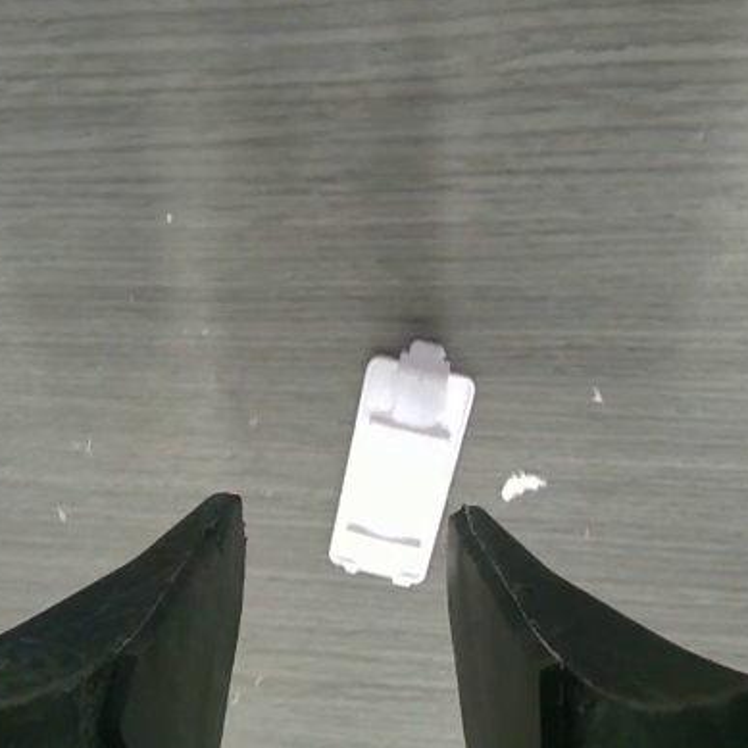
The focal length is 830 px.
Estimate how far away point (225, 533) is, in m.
0.134
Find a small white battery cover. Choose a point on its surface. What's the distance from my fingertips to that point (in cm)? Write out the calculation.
Where the fingertips would meet: at (343, 521), depth ~ 14.9 cm
Small white battery cover: at (398, 468), depth ~ 19.1 cm
Ahead = object depth - fingertip depth = 19.1 - 14.9 = 4.2 cm
Right of the fingertips ~ 1.2 cm
Down from the fingertips ~ -0.8 cm
Total distance = sqrt(ahead**2 + right**2 + down**2) = sqrt(4.2**2 + 1.2**2 + (-0.8)**2) = 4.4 cm
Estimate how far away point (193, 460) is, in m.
0.202
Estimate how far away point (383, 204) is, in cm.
16.8
